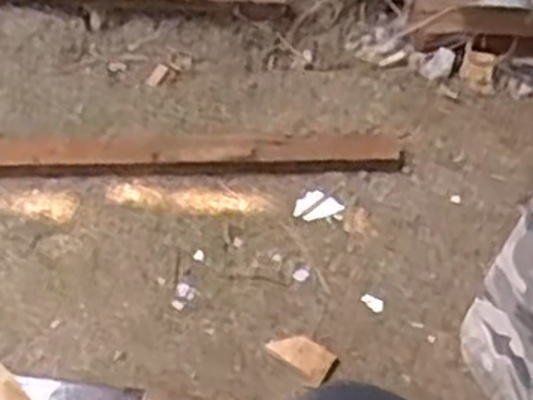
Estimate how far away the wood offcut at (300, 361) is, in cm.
82.0
